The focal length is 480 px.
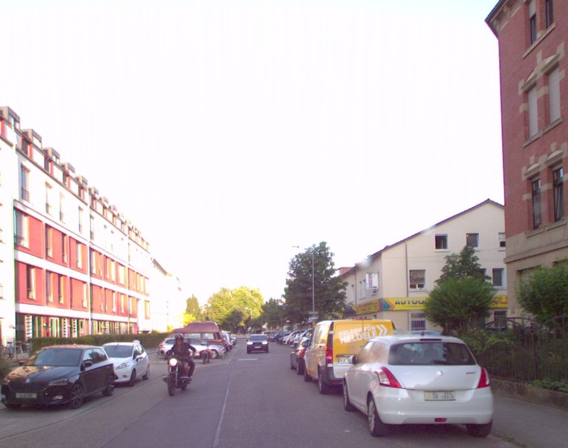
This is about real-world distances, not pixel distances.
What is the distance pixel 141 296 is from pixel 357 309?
33.0 m

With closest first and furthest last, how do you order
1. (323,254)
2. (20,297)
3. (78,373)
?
(78,373)
(20,297)
(323,254)

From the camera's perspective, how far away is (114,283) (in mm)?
53652

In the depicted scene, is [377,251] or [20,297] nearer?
[20,297]

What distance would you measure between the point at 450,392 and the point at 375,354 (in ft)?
4.23

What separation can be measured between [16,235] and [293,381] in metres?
25.5

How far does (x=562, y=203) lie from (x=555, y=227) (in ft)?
3.65

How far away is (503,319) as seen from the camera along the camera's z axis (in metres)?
10.5

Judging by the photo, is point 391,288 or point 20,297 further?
point 391,288

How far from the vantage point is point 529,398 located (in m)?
9.28

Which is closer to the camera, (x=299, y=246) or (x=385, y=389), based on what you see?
(x=385, y=389)

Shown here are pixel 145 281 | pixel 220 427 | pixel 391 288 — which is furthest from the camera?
pixel 145 281

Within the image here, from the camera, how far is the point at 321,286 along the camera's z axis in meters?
41.6

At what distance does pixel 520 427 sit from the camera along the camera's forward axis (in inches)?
275

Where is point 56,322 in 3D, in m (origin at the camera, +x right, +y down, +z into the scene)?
(-18.28, 7.68, 36.77)

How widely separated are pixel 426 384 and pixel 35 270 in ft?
112

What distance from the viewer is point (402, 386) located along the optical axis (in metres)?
6.46

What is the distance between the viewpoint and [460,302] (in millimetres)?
12324

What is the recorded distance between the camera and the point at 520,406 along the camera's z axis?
8.66 m

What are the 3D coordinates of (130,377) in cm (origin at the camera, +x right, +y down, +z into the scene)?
(-511, 499, 1500)

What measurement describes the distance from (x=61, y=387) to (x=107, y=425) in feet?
8.89

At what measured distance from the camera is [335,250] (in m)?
44.1

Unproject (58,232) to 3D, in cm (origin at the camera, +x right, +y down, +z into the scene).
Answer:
(-1846, 79, 3888)
